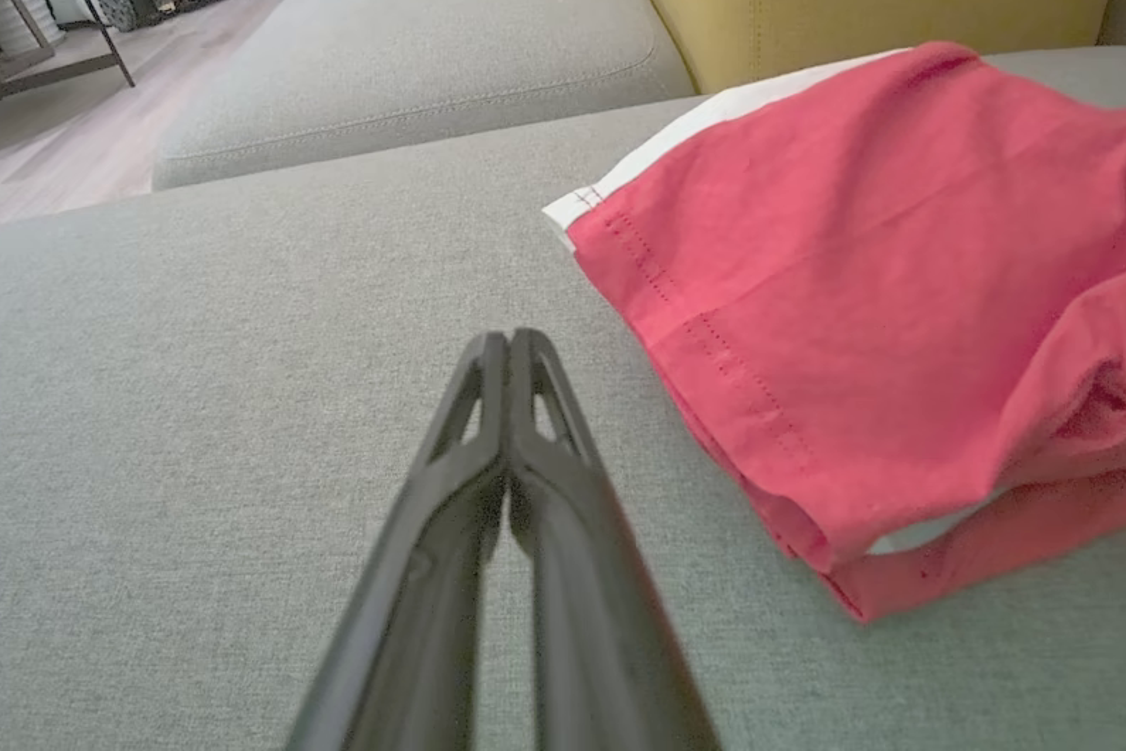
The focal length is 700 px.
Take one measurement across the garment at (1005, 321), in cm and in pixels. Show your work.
Actual size ≈ 15.8 cm
Edges: (917, 49), (1077, 545)
Size in pixels = √((1077 - 917)² + (545 - 49)²) = 521 px
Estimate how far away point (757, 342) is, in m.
0.190
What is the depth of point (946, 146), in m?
0.210
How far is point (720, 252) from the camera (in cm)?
21.2
